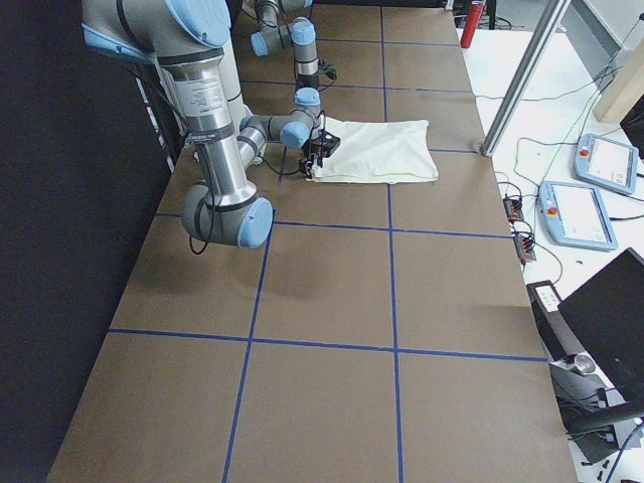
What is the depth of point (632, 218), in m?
1.397
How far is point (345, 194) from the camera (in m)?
1.324
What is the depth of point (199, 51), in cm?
62.0
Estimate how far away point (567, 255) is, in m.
1.304
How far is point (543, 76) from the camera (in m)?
1.935
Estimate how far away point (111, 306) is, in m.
1.107
